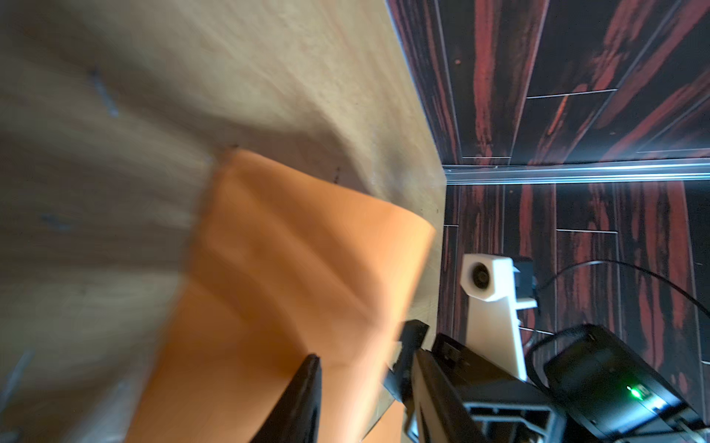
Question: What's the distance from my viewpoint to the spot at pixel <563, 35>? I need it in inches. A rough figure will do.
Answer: 12 inches.

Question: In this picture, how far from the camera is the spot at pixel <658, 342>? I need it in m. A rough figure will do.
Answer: 0.50 meters.

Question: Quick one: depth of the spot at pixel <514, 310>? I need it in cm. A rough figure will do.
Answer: 18 centimeters.

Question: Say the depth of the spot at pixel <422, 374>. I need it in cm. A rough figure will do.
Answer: 8 centimeters.

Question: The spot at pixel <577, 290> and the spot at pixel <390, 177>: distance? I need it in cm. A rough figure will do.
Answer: 57 centimeters.

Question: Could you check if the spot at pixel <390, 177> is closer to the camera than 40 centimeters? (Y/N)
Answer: Y.

